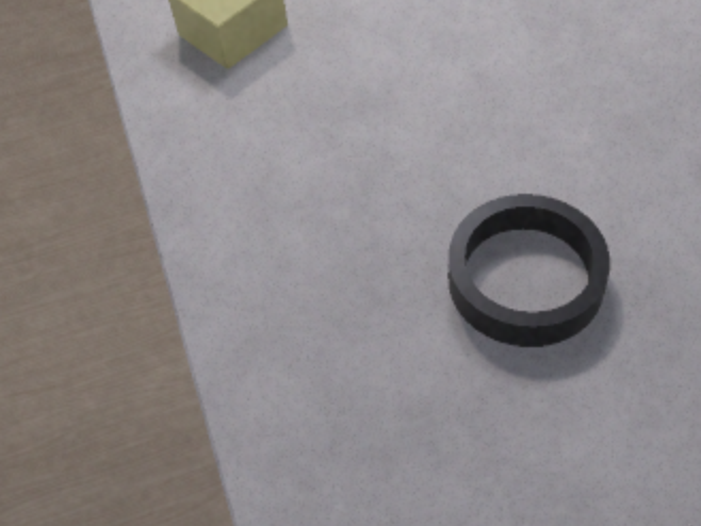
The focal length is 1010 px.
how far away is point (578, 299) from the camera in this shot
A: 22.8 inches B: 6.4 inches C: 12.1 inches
A
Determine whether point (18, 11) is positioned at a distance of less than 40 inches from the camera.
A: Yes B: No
B
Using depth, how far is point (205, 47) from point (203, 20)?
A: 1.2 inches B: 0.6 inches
A
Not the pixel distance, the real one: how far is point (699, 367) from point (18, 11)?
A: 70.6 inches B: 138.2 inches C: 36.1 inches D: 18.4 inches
A
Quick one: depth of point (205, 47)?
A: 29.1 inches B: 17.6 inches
A
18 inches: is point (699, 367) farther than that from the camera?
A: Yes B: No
A
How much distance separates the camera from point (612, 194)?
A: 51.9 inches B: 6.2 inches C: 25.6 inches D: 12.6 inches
C
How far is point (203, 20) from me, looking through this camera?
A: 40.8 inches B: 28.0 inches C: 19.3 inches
B
